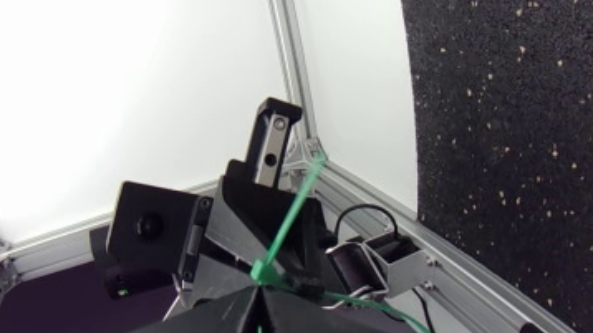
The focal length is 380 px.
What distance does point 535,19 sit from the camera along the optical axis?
246 millimetres

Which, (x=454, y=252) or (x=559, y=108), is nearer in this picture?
(x=559, y=108)

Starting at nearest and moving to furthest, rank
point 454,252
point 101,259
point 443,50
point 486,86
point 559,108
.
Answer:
point 101,259, point 559,108, point 486,86, point 443,50, point 454,252

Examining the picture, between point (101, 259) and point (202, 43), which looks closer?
point (101, 259)

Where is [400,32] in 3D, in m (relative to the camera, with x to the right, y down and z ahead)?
(0.132, -0.170, 0.443)

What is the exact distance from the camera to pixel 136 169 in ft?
2.36

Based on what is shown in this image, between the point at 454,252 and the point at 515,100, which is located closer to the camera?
the point at 515,100

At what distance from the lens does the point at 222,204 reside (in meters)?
0.16

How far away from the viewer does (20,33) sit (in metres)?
0.55

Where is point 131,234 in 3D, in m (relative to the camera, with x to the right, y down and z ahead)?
(-0.089, 0.036, 0.188)

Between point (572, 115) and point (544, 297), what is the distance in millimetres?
183

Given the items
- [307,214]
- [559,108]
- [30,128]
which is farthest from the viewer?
[30,128]

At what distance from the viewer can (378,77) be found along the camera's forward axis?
525 mm

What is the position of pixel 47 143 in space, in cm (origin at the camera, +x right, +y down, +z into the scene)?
(-49.1, -5.5, 63.0)

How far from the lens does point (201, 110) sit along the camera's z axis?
73.6 cm

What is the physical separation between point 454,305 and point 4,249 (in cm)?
84.2

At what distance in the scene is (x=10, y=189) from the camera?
0.62 metres

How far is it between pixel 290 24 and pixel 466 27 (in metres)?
0.45

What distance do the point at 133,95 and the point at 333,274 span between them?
506 mm

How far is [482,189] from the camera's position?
1.208ft

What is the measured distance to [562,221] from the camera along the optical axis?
0.894ft

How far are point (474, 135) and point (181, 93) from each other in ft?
1.81

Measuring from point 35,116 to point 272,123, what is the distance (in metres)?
0.65
